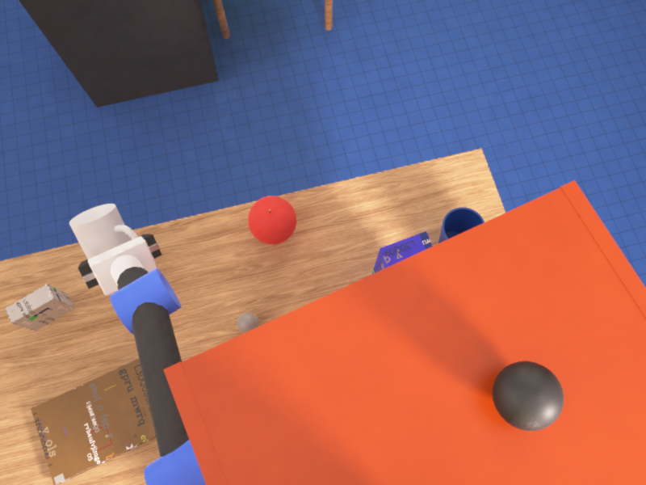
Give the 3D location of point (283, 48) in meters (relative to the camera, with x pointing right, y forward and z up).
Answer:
(-0.144, 2.048, 0.710)

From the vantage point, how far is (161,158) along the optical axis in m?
1.914

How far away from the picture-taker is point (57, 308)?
893mm

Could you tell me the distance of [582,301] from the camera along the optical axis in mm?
394

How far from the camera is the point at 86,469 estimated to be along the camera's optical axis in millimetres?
834

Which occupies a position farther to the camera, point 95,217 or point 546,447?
point 95,217

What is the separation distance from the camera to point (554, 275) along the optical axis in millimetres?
400

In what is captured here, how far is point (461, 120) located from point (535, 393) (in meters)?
1.739

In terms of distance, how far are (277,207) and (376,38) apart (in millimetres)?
1377

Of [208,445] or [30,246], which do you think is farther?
[30,246]

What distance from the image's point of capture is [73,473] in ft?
2.732

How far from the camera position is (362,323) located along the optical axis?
39.0 centimetres

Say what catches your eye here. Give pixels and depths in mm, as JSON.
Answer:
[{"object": "book", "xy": [94, 422], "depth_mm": 855}, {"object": "ball", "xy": [528, 395], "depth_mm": 334}, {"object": "box", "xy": [39, 308], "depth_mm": 858}]

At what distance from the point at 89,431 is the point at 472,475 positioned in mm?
682

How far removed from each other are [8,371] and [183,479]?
546 millimetres

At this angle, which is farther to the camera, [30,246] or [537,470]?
[30,246]

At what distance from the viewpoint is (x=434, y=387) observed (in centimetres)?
37.7

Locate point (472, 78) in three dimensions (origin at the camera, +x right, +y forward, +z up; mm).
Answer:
(539, 2005, 588)
